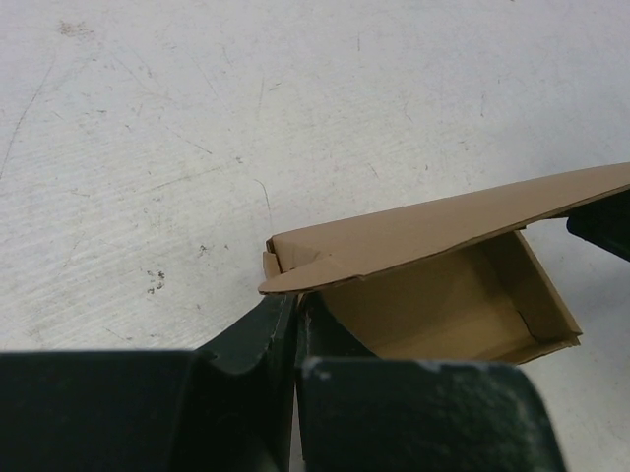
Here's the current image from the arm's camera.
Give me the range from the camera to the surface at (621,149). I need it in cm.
28.3

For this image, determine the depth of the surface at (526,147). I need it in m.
0.265

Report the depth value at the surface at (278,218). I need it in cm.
20.6

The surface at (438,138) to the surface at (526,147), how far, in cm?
6.6

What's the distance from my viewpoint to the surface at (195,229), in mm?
195

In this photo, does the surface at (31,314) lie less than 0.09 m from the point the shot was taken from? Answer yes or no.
No

